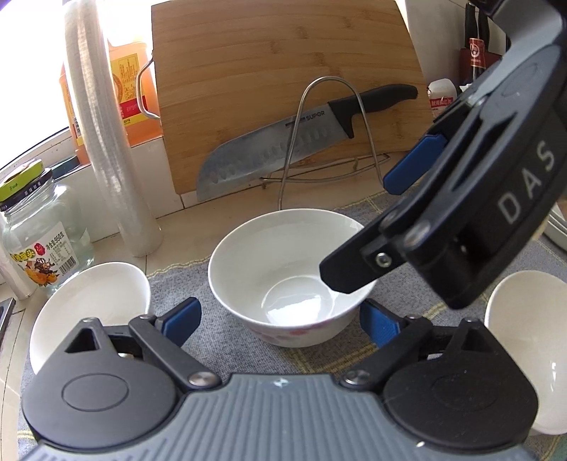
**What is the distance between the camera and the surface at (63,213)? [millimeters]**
214 millimeters

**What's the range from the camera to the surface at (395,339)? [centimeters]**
8.0 centimeters

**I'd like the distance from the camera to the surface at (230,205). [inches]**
13.4 inches

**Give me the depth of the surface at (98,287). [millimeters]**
174 millimeters

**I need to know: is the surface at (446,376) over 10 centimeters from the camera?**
nope

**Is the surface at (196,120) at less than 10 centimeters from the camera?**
nope

